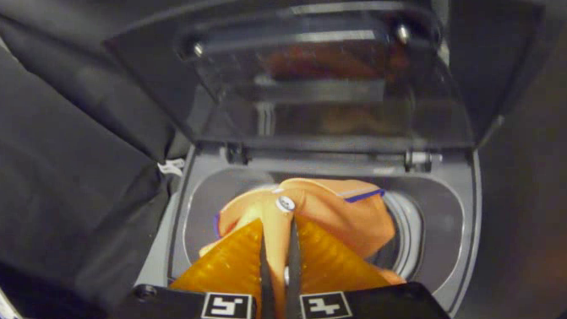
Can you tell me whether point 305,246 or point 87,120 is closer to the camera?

Point 305,246.

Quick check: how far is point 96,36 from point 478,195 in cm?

Around 81.7 centimetres.

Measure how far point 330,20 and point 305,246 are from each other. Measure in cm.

Around 15.4 centimetres.

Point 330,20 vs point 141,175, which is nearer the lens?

Point 330,20.

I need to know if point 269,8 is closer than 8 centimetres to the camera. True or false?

False.

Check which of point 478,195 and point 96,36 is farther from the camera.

Point 96,36.

